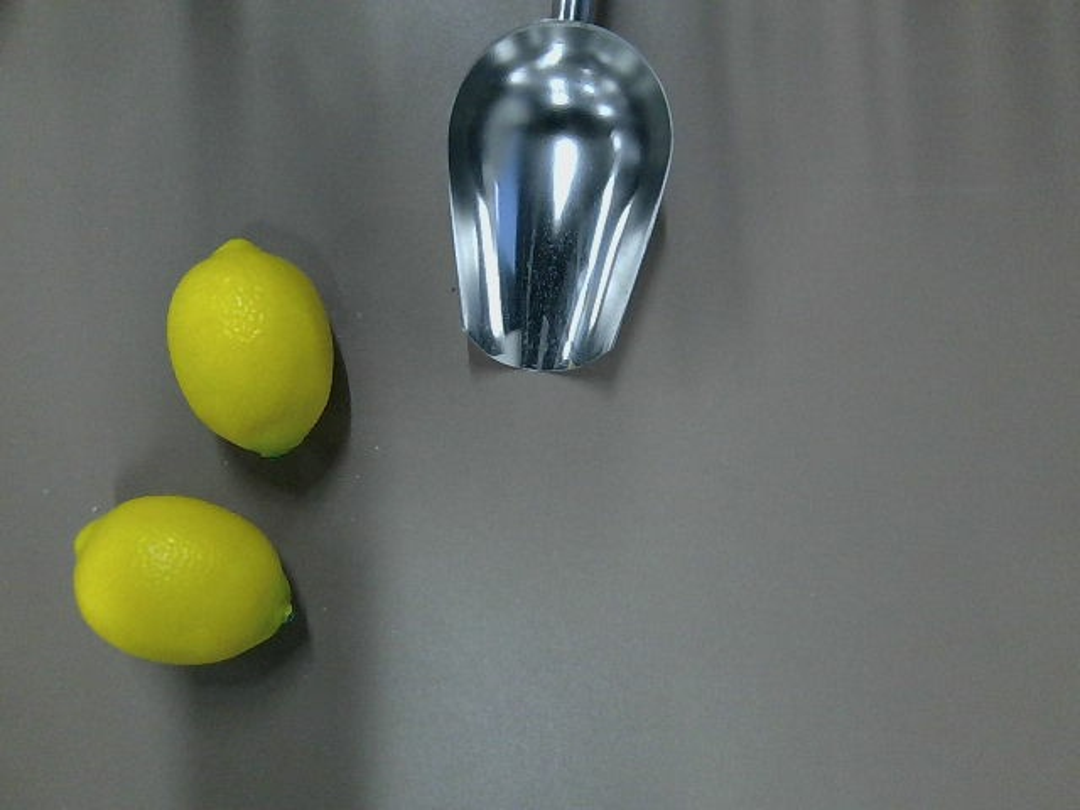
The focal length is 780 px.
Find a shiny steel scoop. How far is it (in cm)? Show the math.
Location: (561, 118)
Endpoints: (451, 184), (664, 184)
Apparent size = 664 − 451 = 213 px
Real size ≈ 9.4 cm
Distance = focal length × real size ÷ apparent size = 780 × 9.4 ÷ 213 = 34.4 cm
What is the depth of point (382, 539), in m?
0.38
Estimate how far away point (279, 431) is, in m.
0.33
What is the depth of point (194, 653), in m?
0.33
